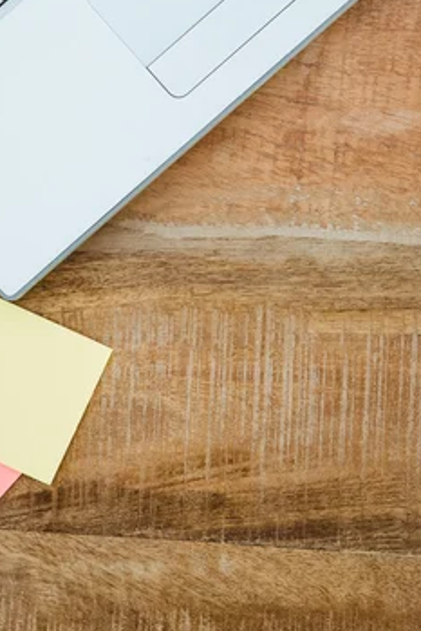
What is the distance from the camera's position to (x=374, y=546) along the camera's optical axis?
684 millimetres

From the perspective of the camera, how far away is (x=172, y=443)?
2.24 ft

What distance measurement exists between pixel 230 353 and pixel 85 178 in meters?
0.15

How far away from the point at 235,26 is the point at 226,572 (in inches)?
13.6

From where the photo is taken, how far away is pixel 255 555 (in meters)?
0.69

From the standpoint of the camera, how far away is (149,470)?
69 centimetres

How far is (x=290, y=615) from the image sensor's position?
0.69 metres

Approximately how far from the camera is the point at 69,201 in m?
0.62

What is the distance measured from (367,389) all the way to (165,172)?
0.19 m

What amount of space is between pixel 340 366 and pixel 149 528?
0.54 feet

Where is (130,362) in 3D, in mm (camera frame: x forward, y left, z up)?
(683, 52, -30)

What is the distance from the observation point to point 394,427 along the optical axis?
678 millimetres

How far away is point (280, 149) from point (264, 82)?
53 millimetres

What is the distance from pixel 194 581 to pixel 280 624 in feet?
0.20

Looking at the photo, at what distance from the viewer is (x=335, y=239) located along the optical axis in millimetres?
672

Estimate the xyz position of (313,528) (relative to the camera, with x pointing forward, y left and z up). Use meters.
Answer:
(0.68, -0.07, -0.14)

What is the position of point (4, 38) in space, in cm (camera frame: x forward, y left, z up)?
(60, 12, 16)

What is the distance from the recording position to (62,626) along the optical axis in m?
0.69
